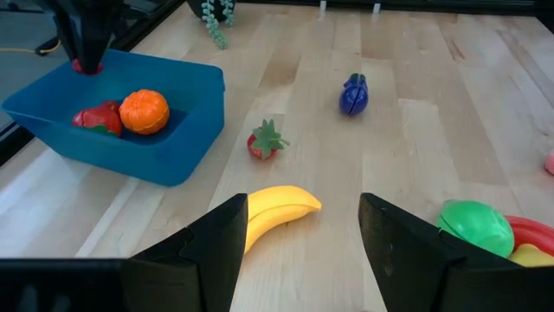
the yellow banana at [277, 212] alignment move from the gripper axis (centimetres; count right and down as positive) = (-1, 6)
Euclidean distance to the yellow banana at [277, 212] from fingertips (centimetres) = 12
